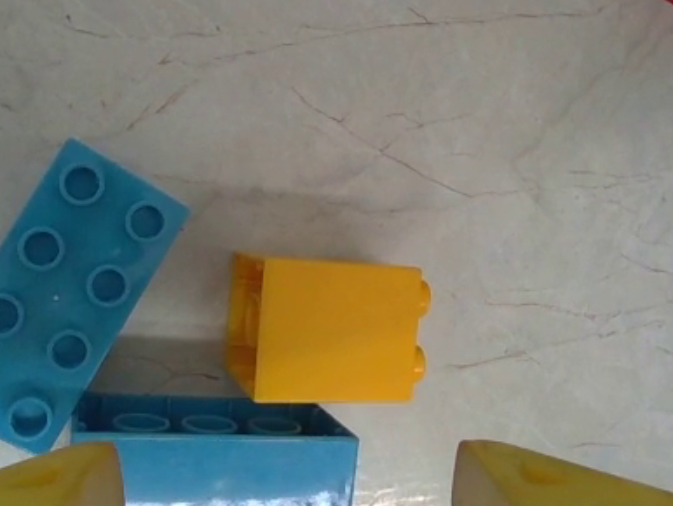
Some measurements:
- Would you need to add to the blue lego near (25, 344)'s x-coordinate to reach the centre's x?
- Yes.
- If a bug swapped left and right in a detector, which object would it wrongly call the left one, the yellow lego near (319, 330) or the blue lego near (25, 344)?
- The yellow lego.
